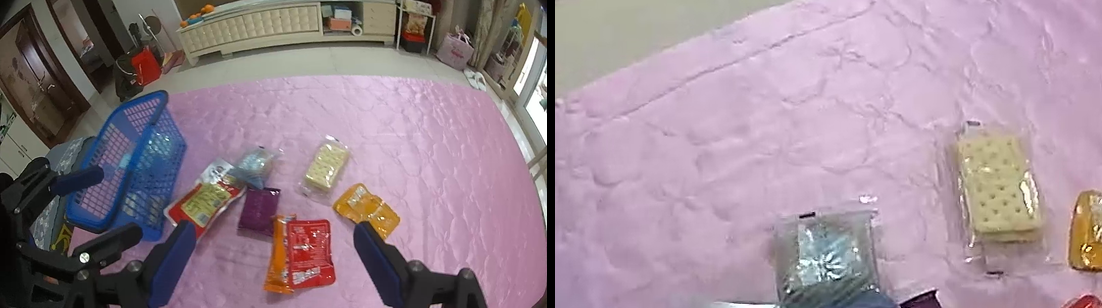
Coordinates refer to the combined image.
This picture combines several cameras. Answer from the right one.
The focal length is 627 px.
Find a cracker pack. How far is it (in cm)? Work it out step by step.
Location: (999, 188)
Endpoints: (956, 203), (1037, 185)
Size in pixels = √((1037 − 956)² + (203 − 185)²) = 83 px
Physical size ≈ 4.9 cm
Depth = focal length × physical size ÷ size in pixels = 627 × 4.9 ÷ 83 = 37.0 cm
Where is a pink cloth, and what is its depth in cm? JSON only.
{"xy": [1087, 41], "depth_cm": 44.7}
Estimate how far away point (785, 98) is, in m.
0.434
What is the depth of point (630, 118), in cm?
43.8
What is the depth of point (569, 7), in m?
1.354
